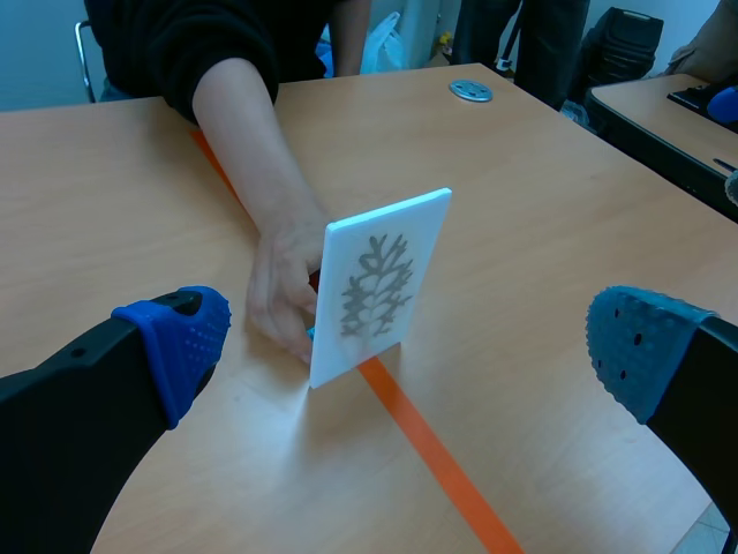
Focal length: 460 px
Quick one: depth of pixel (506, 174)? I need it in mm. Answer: 587 millimetres
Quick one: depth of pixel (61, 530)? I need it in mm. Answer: 65 millimetres
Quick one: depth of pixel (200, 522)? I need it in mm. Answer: 265 millimetres
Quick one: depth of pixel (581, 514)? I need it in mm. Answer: 306 millimetres
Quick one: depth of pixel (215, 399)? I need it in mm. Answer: 316 millimetres
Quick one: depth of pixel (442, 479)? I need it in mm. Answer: 306 millimetres
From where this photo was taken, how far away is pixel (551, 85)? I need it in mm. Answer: 1522 millimetres
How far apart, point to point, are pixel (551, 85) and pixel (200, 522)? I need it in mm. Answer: 1657 millimetres
